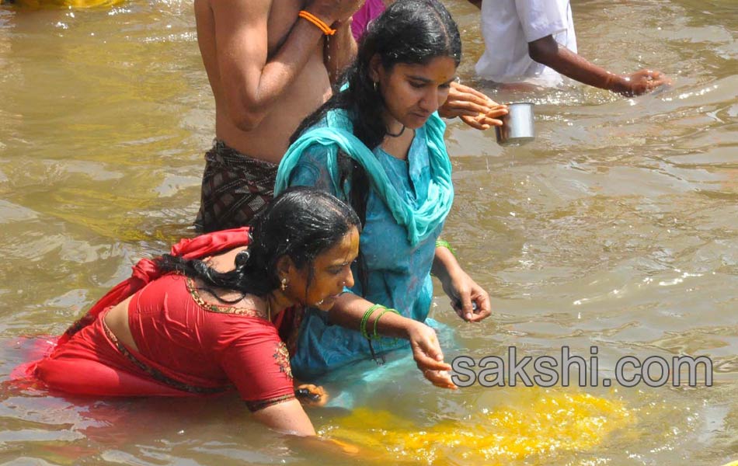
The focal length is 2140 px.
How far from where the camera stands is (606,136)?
1228 cm

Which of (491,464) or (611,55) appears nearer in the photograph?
(491,464)

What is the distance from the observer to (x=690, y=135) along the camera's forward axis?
1236 centimetres

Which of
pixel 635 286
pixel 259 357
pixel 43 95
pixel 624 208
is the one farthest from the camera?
pixel 43 95

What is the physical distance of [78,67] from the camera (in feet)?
49.5

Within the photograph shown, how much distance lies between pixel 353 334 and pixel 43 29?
10.7m

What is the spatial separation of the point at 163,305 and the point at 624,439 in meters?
1.47

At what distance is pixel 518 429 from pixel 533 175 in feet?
15.0

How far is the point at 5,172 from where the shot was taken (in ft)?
36.1

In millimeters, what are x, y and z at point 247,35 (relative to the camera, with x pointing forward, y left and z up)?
(7000, 398, 647)

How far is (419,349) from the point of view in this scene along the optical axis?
5.88 meters

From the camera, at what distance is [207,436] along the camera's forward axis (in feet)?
21.1

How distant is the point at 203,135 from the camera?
12.4 metres

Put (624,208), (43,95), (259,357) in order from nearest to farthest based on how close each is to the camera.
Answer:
(259,357), (624,208), (43,95)

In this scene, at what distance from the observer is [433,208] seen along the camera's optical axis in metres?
6.62

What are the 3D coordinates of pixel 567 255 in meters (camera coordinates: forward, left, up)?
(9.36, -0.87, -0.10)

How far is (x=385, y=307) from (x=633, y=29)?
10.9m

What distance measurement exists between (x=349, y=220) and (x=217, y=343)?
0.50m

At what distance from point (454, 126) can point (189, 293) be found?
6.54 m

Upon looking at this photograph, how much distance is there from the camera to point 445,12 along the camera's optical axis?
6.34m

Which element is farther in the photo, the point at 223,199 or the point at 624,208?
the point at 624,208

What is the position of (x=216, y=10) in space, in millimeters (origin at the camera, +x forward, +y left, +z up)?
(7055, 503, 734)

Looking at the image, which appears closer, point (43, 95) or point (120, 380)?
point (120, 380)
